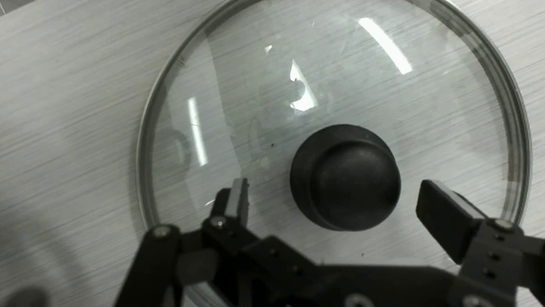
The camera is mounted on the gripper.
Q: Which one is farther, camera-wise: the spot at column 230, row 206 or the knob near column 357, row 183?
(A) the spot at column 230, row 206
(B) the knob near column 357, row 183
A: B
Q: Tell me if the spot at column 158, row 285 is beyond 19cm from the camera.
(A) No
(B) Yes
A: A
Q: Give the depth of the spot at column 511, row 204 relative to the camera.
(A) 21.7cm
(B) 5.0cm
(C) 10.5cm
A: A
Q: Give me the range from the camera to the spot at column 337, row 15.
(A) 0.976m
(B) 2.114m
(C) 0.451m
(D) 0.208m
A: D
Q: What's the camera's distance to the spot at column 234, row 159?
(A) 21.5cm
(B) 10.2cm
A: A
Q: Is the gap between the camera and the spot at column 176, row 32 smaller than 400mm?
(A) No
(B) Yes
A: B
